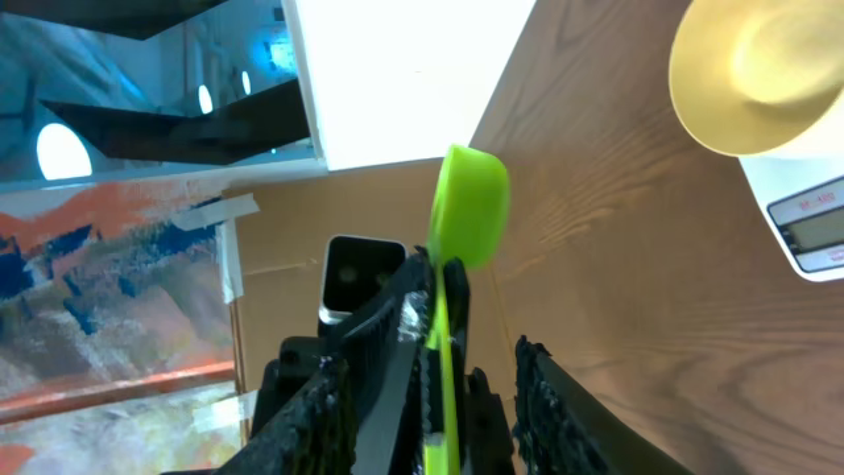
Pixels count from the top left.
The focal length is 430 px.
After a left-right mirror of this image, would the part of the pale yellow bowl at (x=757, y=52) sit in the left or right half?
left
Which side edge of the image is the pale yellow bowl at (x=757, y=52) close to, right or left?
right
